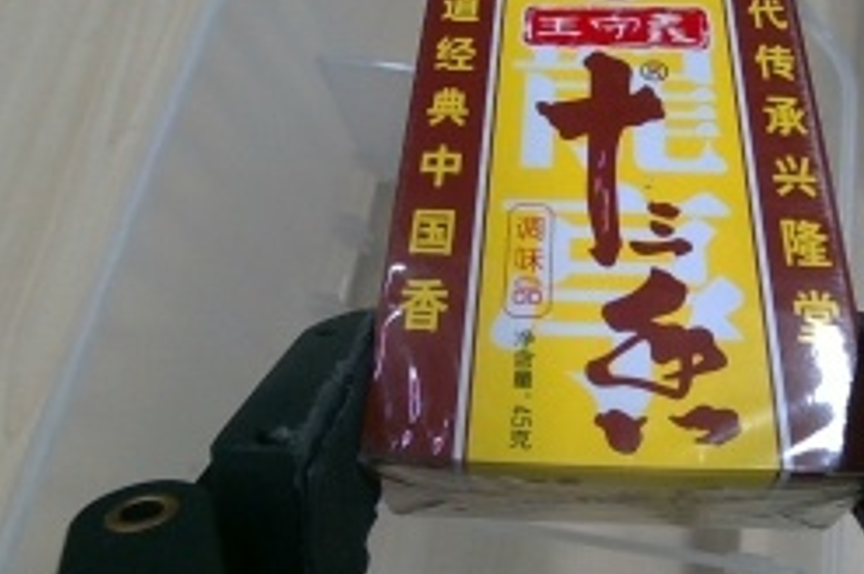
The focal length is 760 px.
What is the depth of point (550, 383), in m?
0.081
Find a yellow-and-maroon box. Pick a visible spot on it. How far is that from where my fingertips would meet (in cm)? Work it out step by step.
Where the fingertips would meet: pixel (611, 358), depth ≈ 11.2 cm
Yellow-and-maroon box: pixel (617, 379), depth ≈ 8.1 cm
Ahead = object depth - fingertip depth = 8.1 - 11.2 = -3.1 cm
Right of the fingertips ≈ -0.2 cm
Down from the fingertips ≈ 0.0 cm
Distance = √(ahead² + right² + down²) = √((-3.1)² + (-0.2)² + 0.0²) = 3.1 cm
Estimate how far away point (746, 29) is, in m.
0.104
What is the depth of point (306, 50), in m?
0.190
